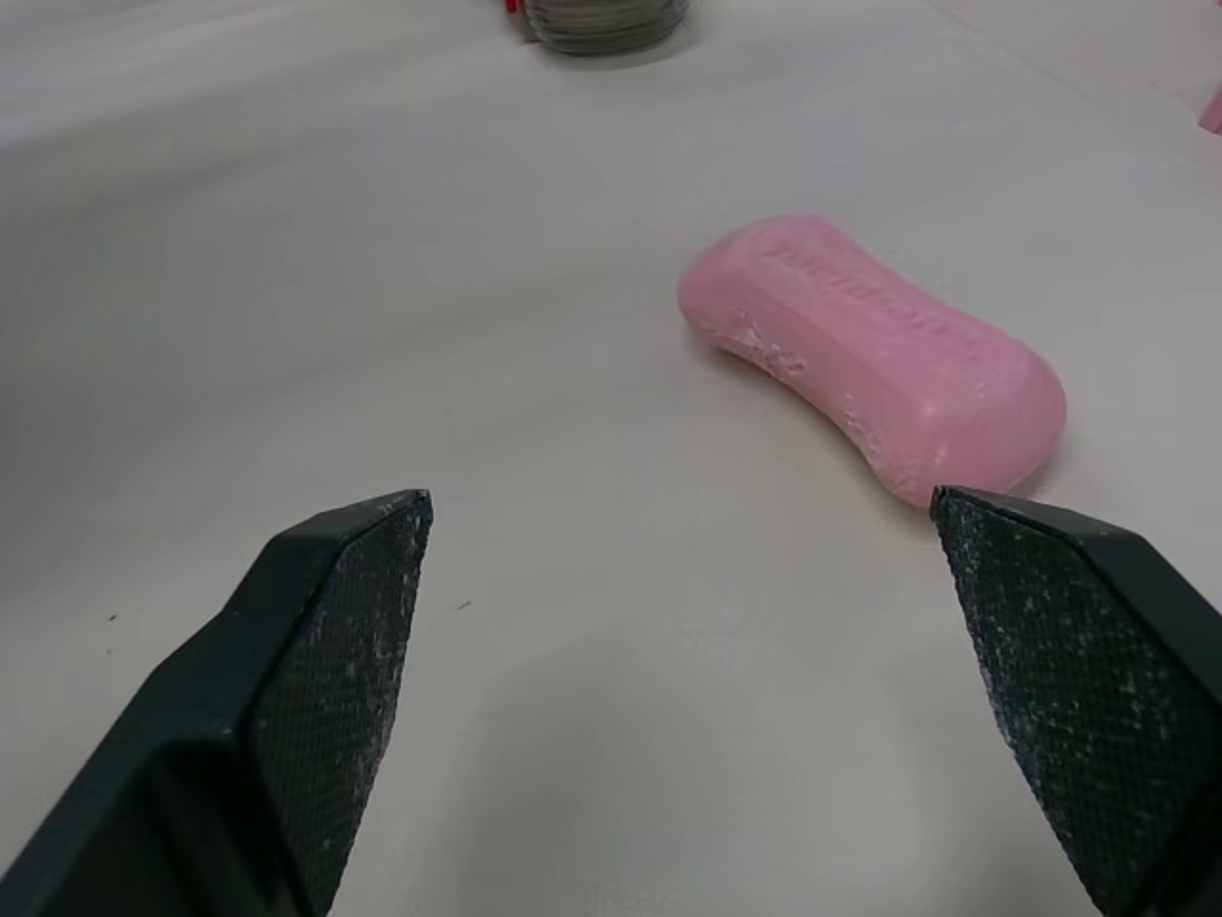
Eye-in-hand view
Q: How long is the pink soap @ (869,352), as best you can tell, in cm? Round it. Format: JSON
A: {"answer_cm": 8}
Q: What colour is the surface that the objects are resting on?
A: Whitish grey
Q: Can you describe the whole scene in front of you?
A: A pink bar of soap with lettering on top lies on a plain whitish surface, beyond the tip of my right gripper finger. My two dark, textured gripper fingers are open and empty in the foreground. A grey ridged object with a bit of red beside it is cut off at the top edge, and a small piece of something pink shows at the right edge.
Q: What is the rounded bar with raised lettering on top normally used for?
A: It looks like a bar of soap, which is used with water for washing hands or the body.
